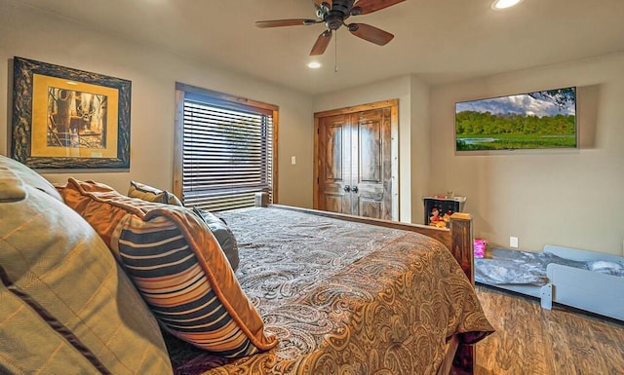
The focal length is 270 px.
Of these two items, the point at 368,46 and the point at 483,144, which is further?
the point at 483,144

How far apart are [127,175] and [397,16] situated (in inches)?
110

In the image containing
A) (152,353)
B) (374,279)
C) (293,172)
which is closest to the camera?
(152,353)

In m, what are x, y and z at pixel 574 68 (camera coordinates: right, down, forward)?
(2.94, -1.33, 3.08)

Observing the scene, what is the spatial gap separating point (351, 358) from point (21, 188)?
0.78 metres

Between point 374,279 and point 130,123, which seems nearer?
point 374,279

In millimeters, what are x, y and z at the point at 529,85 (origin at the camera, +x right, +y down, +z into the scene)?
(2638, -1239, 3328)

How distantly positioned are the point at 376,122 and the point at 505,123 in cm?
157

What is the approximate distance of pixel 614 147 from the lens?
292 cm

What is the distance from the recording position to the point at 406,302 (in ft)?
3.41

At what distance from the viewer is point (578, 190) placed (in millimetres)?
3104

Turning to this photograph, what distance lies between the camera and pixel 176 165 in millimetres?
2986

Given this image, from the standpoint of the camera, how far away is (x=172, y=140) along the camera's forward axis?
2949mm

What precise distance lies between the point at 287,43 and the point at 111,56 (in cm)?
161

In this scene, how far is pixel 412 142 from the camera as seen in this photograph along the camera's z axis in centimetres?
364

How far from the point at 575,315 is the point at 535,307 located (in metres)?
0.27

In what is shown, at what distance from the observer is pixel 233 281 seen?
24.7 inches

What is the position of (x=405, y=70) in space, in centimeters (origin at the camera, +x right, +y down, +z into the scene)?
(116, -145, 341)

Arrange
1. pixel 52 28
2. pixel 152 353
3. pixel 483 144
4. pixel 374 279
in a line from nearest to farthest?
pixel 152 353 < pixel 374 279 < pixel 52 28 < pixel 483 144

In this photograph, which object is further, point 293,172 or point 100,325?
point 293,172

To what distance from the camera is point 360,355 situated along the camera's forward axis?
2.52 feet

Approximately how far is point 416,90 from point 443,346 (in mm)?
3318

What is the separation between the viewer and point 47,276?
0.38m
